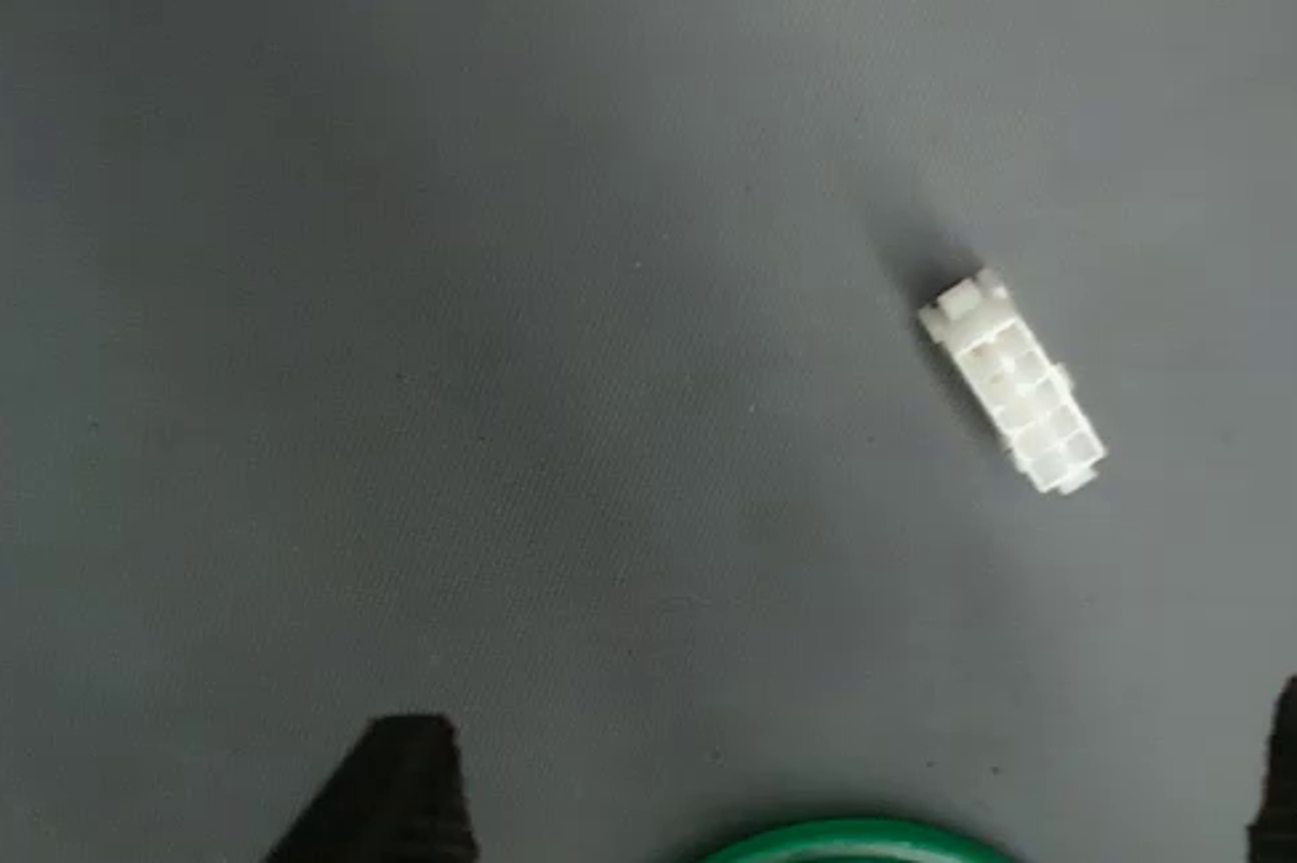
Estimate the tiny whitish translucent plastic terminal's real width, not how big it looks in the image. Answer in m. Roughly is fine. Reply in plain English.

The tiny whitish translucent plastic terminal: about 0.01 m.

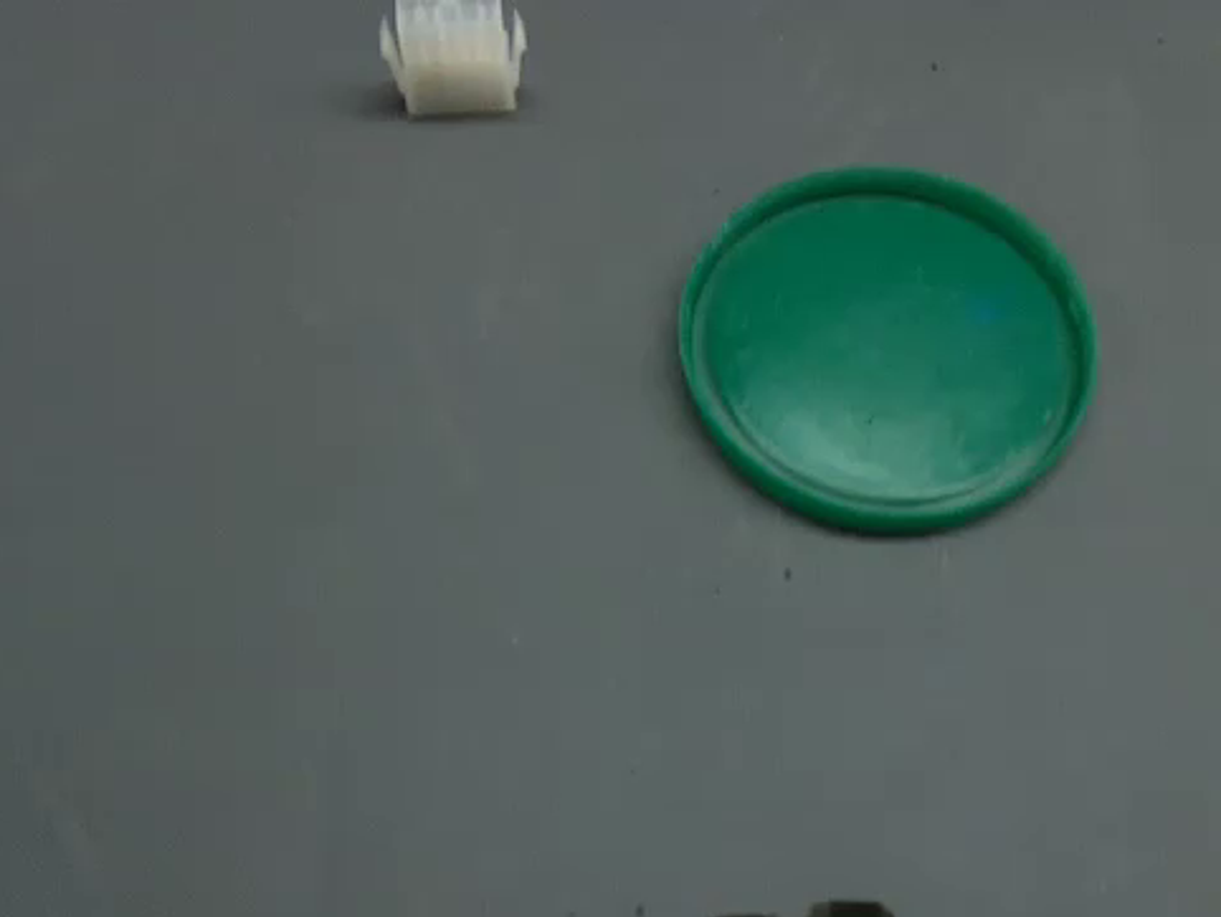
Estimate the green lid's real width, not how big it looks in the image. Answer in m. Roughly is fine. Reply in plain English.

The green lid: about 0.08 m.

